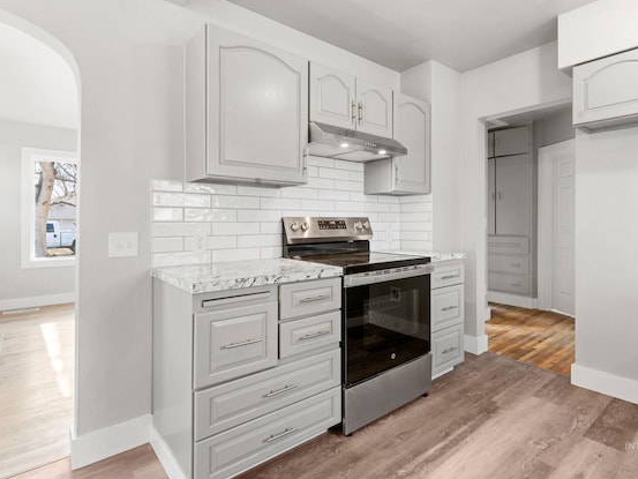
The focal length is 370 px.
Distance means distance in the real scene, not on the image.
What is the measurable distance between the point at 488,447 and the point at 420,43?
9.36 feet

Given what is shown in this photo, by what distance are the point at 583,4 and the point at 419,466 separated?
9.76 ft

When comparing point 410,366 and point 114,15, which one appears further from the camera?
point 410,366

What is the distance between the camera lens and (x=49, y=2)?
6.05 feet

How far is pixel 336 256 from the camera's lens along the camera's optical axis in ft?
8.68

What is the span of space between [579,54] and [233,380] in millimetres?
2900

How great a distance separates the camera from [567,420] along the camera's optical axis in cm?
214

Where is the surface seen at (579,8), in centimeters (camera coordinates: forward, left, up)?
(233, -173, 153)

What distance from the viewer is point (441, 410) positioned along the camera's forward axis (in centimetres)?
232

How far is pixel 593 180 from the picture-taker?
2.52 meters

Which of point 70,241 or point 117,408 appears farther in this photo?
point 70,241

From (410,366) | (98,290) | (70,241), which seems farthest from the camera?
(70,241)

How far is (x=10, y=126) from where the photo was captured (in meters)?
5.39

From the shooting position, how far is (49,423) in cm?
228

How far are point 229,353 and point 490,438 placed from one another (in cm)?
152

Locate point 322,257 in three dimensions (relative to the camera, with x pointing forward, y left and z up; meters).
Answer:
(2.59, -0.03, -0.13)

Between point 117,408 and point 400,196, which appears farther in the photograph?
point 400,196

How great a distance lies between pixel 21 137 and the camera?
5461 mm

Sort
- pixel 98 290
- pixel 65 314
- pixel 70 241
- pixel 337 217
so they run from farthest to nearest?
pixel 70 241 → pixel 65 314 → pixel 337 217 → pixel 98 290

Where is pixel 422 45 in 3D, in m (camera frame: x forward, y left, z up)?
(2.92, -0.85, 1.57)

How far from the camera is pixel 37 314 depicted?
5.01 meters

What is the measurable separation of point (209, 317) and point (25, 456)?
132 cm

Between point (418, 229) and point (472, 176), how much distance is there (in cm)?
74
